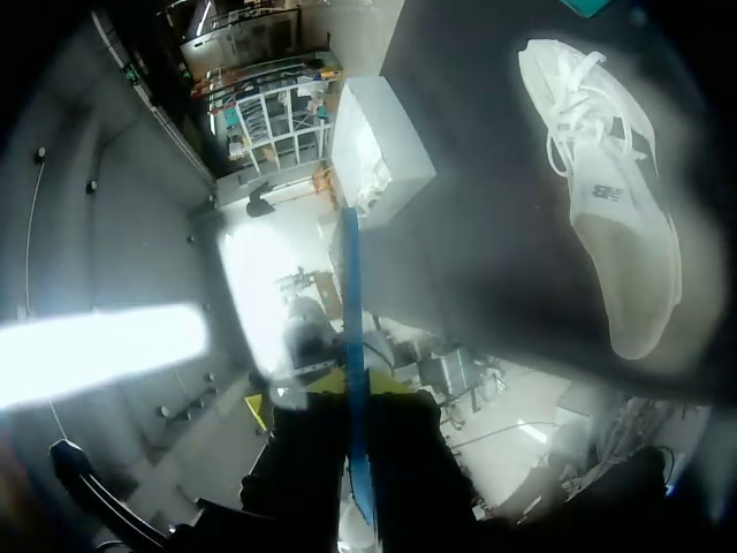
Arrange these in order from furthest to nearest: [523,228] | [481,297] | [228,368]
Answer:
[228,368] → [481,297] → [523,228]

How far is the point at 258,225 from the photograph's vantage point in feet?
14.988

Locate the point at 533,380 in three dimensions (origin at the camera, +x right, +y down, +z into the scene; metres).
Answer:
(1.127, 0.659, 1.182)

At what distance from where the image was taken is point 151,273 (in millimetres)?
2274

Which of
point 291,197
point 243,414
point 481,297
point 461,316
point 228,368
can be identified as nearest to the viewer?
point 481,297

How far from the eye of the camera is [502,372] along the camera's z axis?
150.8cm

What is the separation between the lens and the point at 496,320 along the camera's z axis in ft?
1.312

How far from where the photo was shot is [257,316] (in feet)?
14.178

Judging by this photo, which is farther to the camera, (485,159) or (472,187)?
(472,187)

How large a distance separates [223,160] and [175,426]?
17.085 feet

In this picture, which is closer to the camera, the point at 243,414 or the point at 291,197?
the point at 243,414

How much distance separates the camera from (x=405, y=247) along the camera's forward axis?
2.303ft

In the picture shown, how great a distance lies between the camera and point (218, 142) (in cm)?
387.6

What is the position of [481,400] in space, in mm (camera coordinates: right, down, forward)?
(1141, 1136, 1874)

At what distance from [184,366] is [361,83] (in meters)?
3.711

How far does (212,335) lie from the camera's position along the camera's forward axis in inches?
149.23

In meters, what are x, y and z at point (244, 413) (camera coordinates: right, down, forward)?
(-1.970, 2.275, 3.353)

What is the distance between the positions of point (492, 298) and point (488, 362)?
1600 mm

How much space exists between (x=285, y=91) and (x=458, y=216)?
3.502 metres

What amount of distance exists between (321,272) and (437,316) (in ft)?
12.816

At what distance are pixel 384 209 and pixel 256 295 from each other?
4322 mm

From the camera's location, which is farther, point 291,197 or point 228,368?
point 291,197

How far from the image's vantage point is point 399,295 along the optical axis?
913 millimetres
